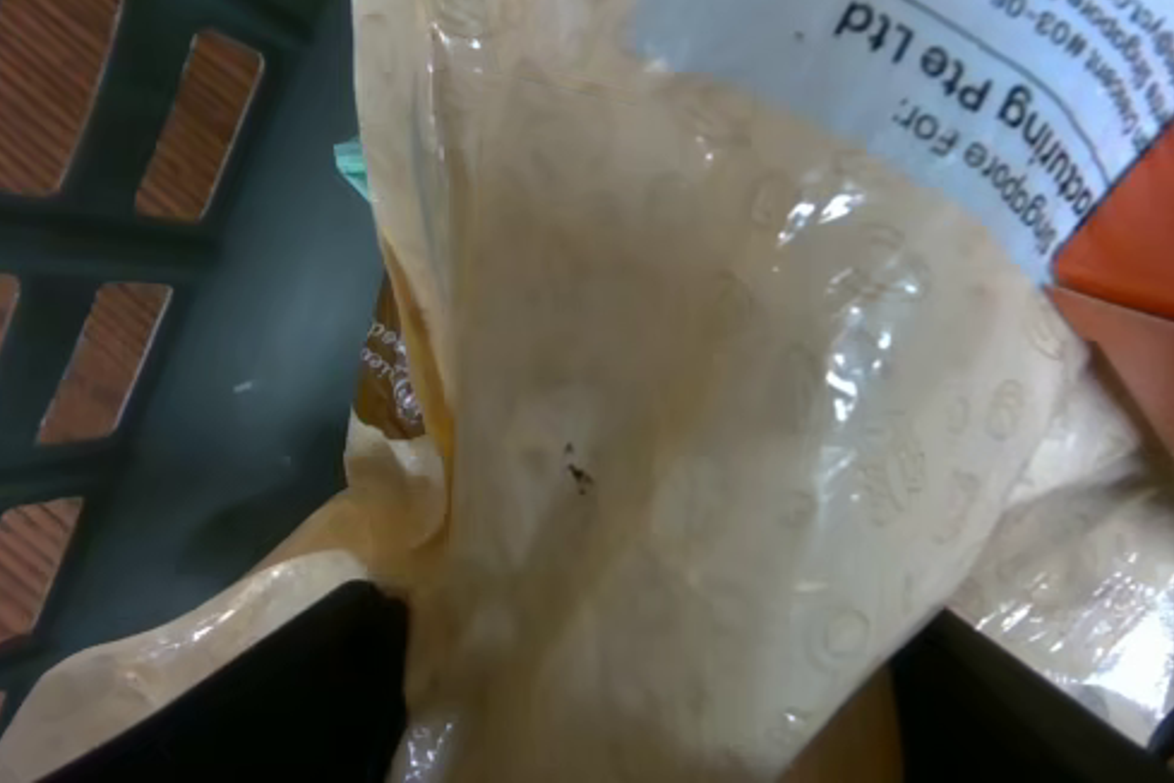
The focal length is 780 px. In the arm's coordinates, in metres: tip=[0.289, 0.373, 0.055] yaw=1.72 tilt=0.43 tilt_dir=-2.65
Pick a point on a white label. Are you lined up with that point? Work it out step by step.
White label: pixel (990, 46)
Going straight down, the gripper lands at: (632, 629)
Error right in the picture ≈ 0.032 m
Error up in the picture ≈ 0.061 m
Picture right, in the arm's axes = (cos(yaw), sin(yaw)) = (cos(1.72), sin(1.72)) = (-0.149, 0.989)
Picture up, in the arm's axes = (-sin(yaw), cos(yaw)) = (-0.989, -0.149)
Move = error right × picture right + error up × picture up = 0.032 × (-0.149, 0.989) + 0.061 × (-0.989, -0.149) = (-0.065, 0.023) m
Goal = tip + move = (0.289, 0.373) + (-0.065, 0.023) = (0.224, 0.396) m
Distance to move = √((-0.065)² + 0.023²) = 0.069 m
Lined up (within 0.02 m)? 0.069 ≥ 0.02, so no
